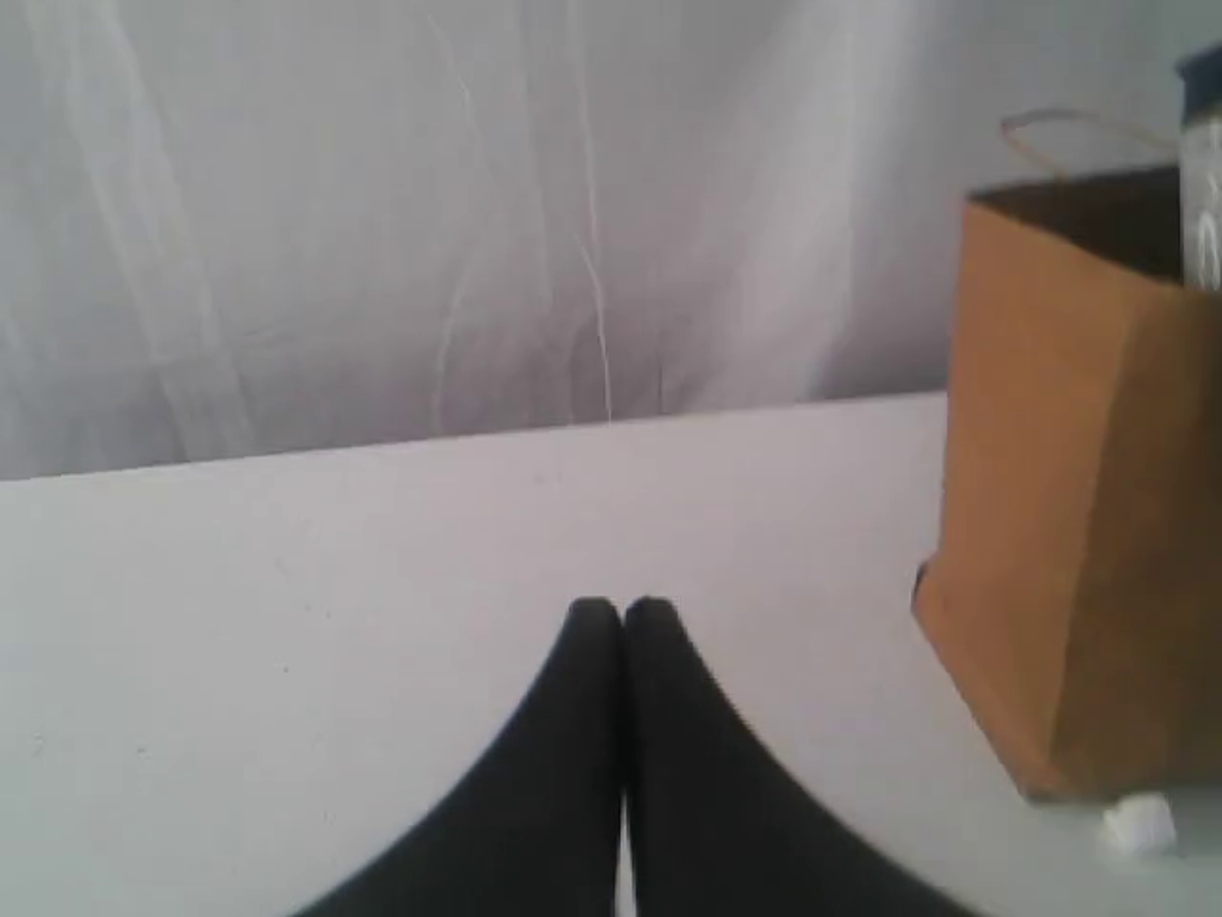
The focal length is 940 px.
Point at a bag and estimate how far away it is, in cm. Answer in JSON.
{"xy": [1072, 587], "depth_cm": 36.9}
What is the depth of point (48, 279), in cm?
75.1
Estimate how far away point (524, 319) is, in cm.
79.4
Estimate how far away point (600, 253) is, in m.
0.767
